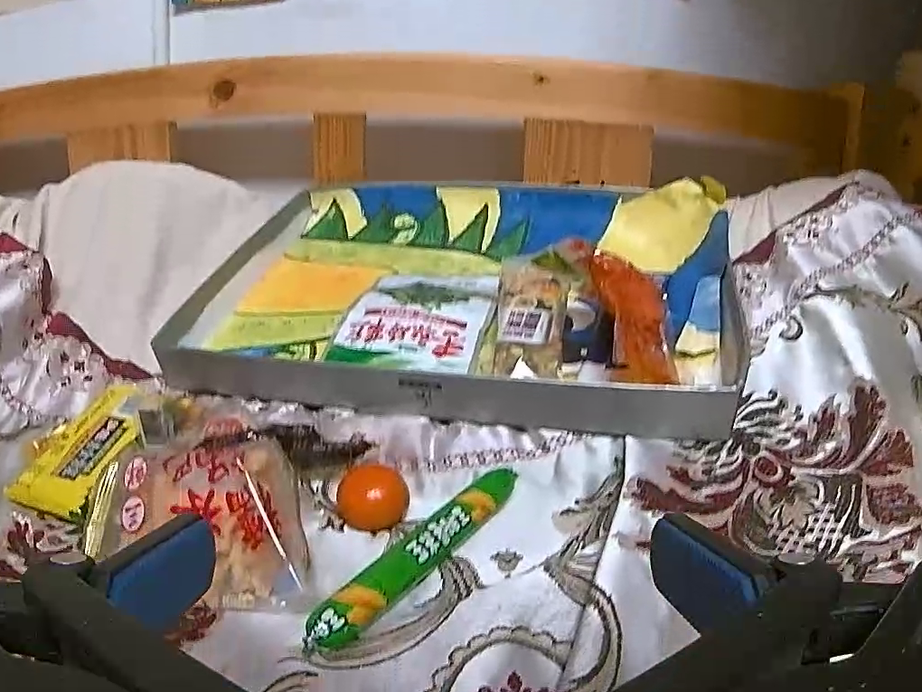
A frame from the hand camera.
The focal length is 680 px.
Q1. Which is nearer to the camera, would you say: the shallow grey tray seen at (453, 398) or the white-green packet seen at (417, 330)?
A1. The shallow grey tray.

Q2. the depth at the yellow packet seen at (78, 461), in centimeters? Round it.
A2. 31 cm from the camera.

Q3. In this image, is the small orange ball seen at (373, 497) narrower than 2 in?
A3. Yes.

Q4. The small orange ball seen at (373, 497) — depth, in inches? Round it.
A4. The depth is 12 in.

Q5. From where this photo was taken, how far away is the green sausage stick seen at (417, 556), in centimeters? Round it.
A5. Somewhere near 27 cm.

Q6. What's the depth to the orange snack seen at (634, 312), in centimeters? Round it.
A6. It's roughly 35 cm from the lens.

